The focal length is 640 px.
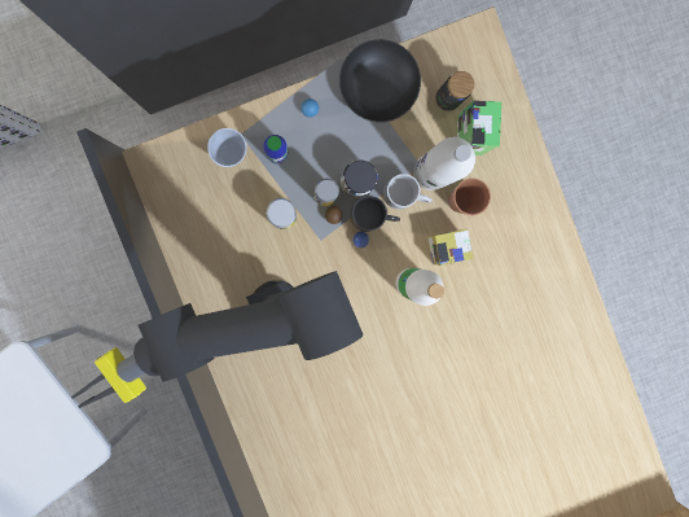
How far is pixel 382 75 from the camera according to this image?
154.9 centimetres

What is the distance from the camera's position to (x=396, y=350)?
1.57 meters

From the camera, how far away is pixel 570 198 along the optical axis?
7.829 ft

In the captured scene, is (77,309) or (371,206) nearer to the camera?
(371,206)

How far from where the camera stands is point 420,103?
156.1 cm

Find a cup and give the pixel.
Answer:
[470, 197]

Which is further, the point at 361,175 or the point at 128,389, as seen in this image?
the point at 361,175

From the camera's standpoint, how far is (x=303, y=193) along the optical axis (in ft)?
5.07

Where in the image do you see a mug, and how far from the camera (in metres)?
[403, 192], 1.556 metres

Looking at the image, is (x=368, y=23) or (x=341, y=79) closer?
(x=341, y=79)

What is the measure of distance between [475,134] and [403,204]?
24.3 cm

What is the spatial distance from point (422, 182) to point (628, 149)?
1.26 metres

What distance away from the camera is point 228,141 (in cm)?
153.0

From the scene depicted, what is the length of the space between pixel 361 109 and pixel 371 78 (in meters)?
0.08

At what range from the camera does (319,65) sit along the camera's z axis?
2323mm

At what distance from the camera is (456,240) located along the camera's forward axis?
1.48 metres

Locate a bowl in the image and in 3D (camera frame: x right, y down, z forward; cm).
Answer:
(380, 80), at (8.4, -42.1, 154.9)

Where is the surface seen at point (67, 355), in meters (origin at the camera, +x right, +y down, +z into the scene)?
(-0.996, 0.349, 2.281)

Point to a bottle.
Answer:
(420, 285)

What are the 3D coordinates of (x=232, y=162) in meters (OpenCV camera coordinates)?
(-0.266, -0.228, 1.531)

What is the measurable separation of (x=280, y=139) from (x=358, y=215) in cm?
26.7
